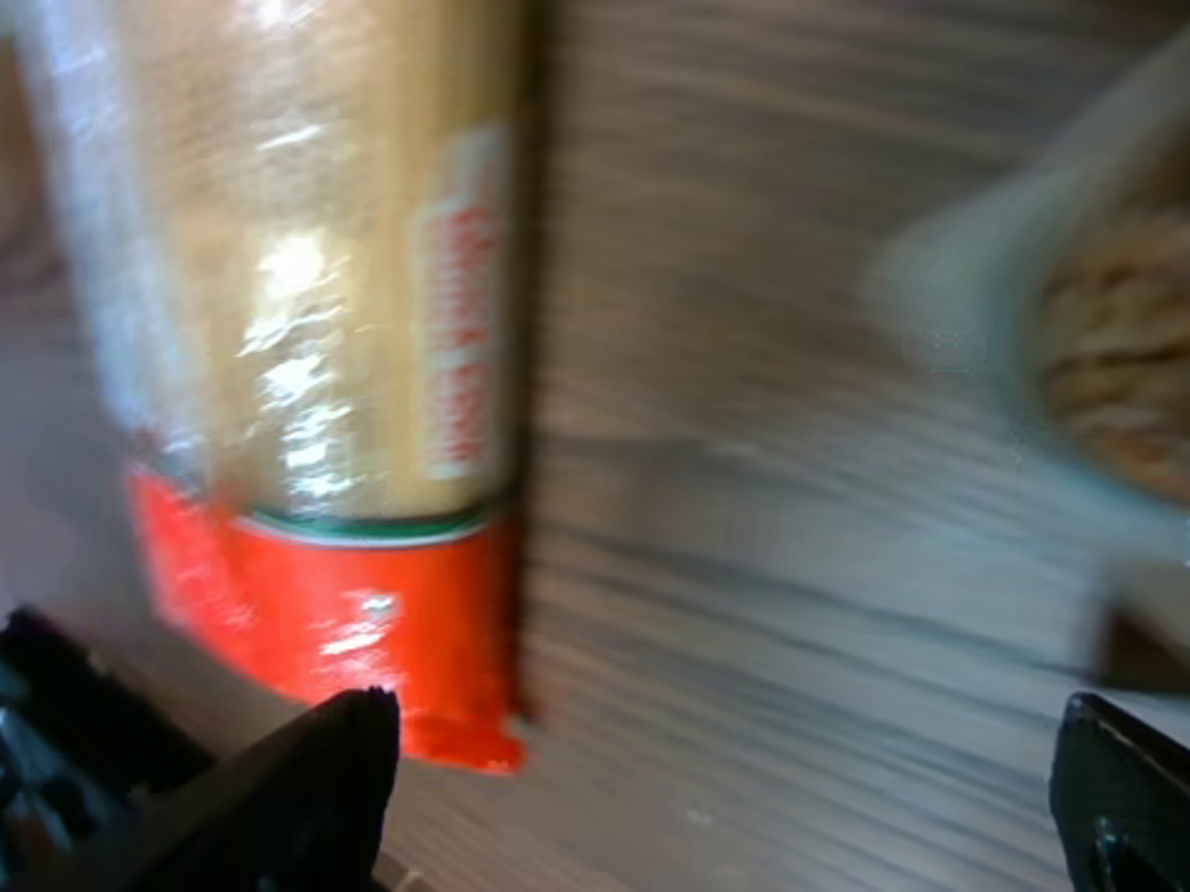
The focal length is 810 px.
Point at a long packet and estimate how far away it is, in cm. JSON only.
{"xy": [306, 323], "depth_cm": 10.8}
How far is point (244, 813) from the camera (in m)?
0.067
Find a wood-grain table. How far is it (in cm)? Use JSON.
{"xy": [752, 496], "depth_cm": 12.0}
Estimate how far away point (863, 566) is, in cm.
11.5
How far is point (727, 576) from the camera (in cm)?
12.9
